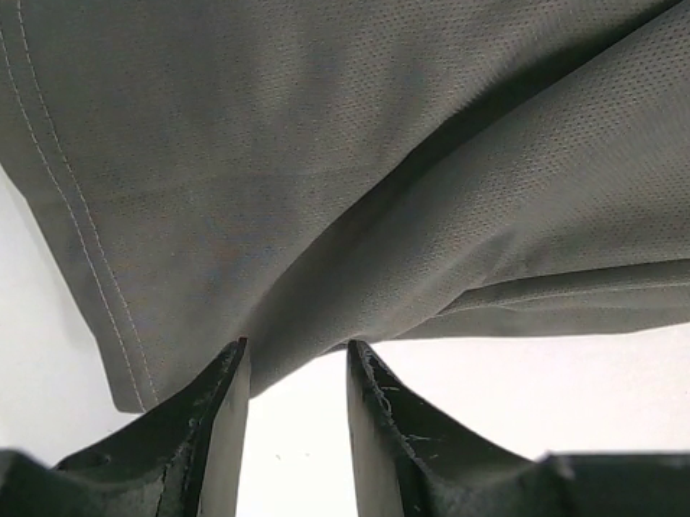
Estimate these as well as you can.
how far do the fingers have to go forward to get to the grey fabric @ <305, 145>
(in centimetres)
Roughly 6.4cm ahead of the tips.

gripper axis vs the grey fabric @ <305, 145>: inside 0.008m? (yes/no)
no

